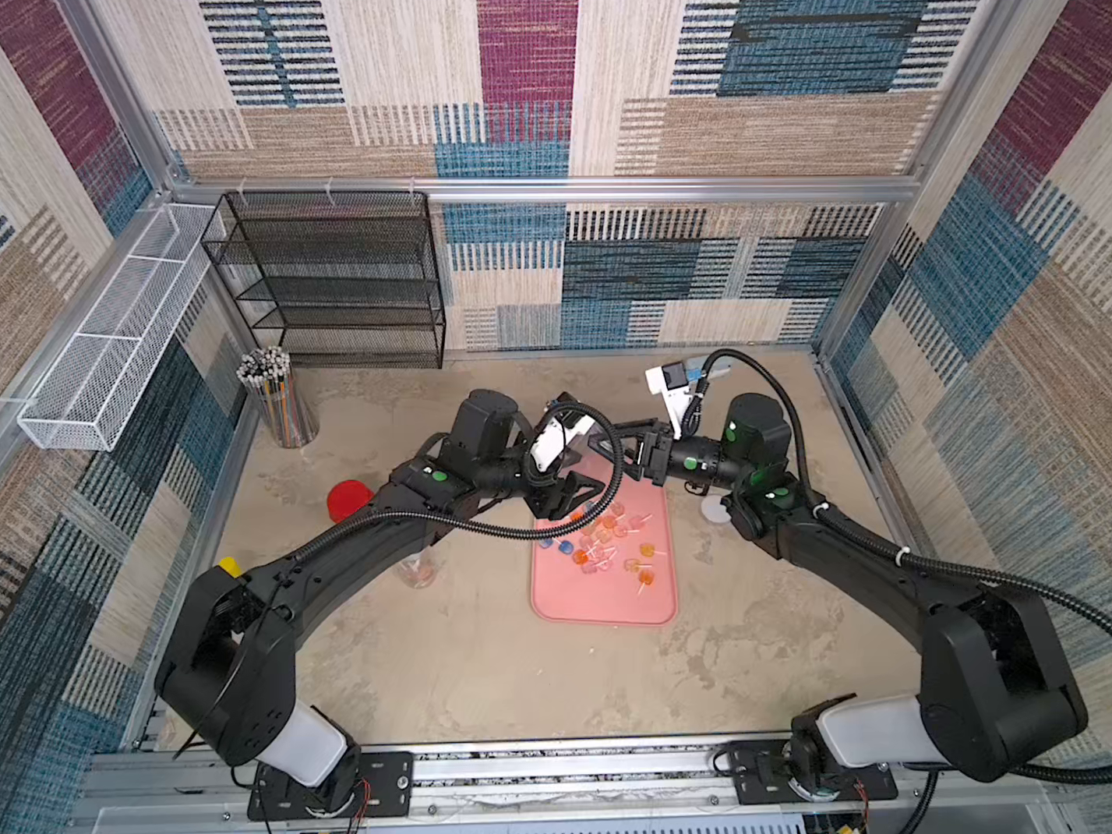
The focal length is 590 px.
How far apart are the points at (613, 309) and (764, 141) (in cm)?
39.8
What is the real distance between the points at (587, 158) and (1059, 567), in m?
0.85
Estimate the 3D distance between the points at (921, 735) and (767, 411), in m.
0.32
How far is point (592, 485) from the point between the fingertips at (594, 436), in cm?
6.7
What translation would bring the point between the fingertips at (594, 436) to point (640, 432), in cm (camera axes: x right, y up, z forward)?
4.7, 0.8, -6.5
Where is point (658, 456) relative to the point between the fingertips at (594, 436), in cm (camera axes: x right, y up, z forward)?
6.5, -2.0, -7.3
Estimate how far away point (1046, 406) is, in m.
0.75
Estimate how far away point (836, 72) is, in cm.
85.1
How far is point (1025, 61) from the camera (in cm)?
77.0
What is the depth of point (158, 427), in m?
0.93
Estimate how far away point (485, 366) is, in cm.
121.9
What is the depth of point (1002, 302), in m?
0.81
